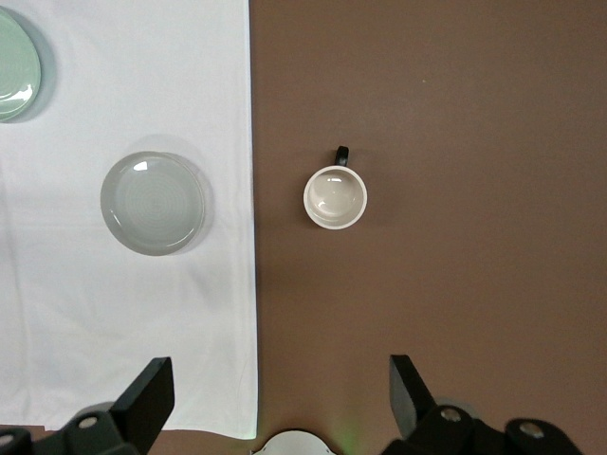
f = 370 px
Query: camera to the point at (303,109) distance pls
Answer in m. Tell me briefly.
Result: Somewhere near 0.614m.
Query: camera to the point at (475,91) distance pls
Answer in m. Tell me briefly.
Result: Somewhere near 0.592m.
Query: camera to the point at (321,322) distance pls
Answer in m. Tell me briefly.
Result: Somewhere near 0.675m.
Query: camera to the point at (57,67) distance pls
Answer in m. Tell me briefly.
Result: Somewhere near 0.624m.
